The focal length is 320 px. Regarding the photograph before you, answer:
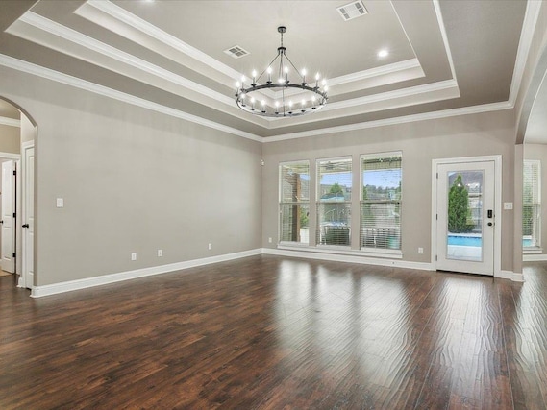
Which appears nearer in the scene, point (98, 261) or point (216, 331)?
point (216, 331)

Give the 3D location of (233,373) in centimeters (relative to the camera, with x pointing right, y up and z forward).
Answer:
(-31, -128, 242)

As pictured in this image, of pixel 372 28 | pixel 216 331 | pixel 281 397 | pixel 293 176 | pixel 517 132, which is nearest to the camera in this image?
pixel 281 397

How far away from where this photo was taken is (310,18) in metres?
3.95

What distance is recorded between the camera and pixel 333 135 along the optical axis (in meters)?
7.54

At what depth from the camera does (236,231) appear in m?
7.83

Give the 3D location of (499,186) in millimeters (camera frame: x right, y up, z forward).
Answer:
(4144, 334, 5680)

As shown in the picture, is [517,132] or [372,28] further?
[517,132]

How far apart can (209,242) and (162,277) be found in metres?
1.57

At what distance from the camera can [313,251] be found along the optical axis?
7.79 meters

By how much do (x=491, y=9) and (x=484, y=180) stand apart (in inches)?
143

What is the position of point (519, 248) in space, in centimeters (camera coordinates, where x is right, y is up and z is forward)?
(431, -76, 542)

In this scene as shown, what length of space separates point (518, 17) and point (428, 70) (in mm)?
1684

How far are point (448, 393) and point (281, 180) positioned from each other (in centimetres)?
671

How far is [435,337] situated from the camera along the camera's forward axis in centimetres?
306

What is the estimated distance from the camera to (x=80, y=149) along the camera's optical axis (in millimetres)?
4962

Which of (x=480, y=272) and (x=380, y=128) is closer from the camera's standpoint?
(x=480, y=272)

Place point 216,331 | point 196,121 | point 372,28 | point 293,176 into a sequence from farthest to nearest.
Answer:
point 293,176
point 196,121
point 372,28
point 216,331

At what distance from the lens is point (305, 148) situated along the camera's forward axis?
315 inches

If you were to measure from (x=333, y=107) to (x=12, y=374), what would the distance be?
628cm

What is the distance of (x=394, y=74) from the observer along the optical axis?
5420mm

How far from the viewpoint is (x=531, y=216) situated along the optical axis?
26.2 feet

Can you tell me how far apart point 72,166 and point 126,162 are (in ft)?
2.81
